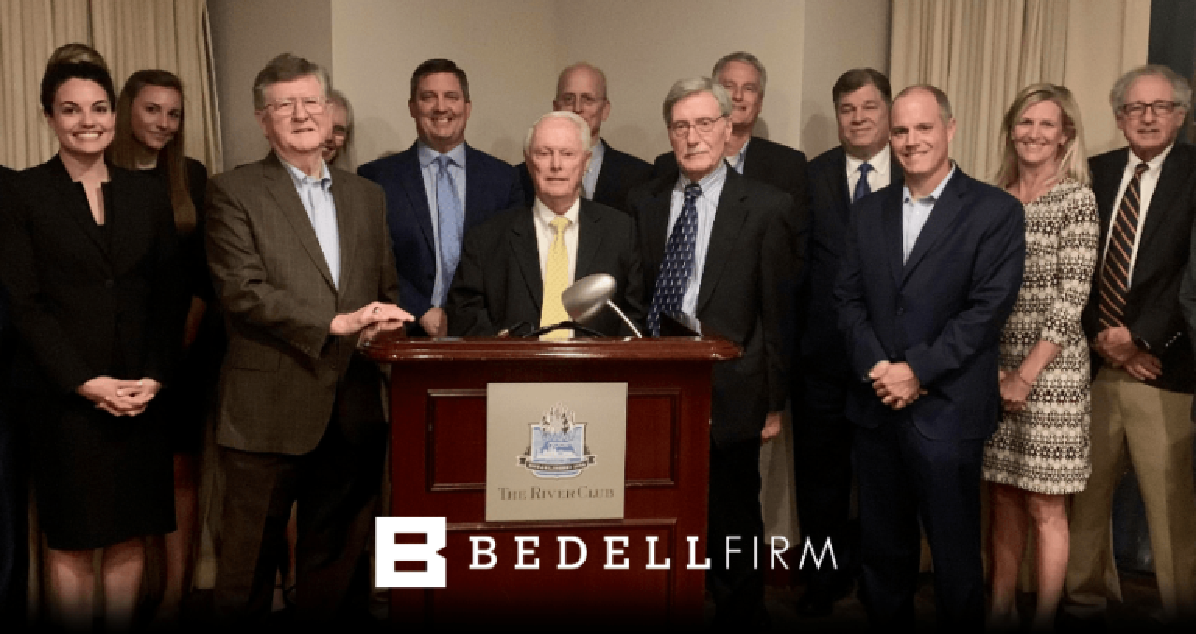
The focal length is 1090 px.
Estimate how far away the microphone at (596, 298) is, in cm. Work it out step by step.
Opposite edges: (603, 273), (637, 338)
Physical span across the view: about 16.1 cm
Span in pixels = sqrt((637 - 603)^2 + (338 - 273)^2) = 73 px
Distance from the camera = focal length * physical span / span in pixels = 1090 * 16.1 / 73 = 240.4 cm
